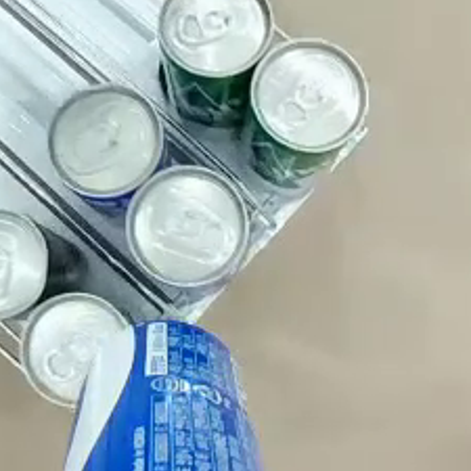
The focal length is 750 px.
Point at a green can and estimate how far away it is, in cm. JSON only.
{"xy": [310, 88], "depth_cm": 31.8}
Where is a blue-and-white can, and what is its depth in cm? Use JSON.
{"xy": [105, 137], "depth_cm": 32.2}
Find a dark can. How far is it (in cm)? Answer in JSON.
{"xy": [7, 262], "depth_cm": 33.8}
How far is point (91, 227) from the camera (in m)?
0.456
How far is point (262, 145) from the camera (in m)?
0.351
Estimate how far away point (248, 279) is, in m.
0.459
